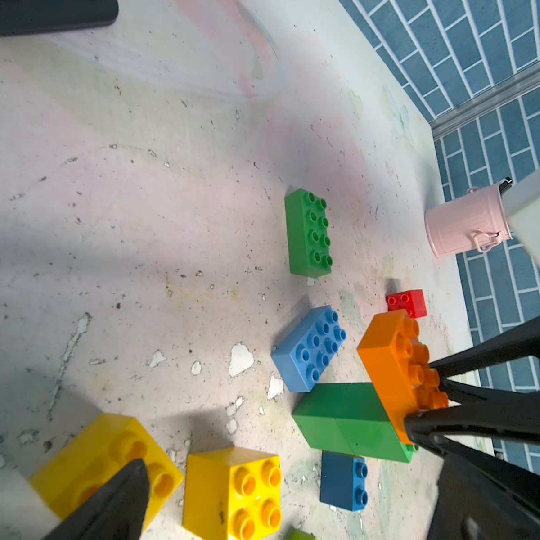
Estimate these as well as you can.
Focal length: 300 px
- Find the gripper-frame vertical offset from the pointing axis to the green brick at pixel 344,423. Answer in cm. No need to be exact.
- down: 7 cm
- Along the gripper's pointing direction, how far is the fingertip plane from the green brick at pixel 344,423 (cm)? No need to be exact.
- about 7 cm
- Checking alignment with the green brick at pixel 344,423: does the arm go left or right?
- right
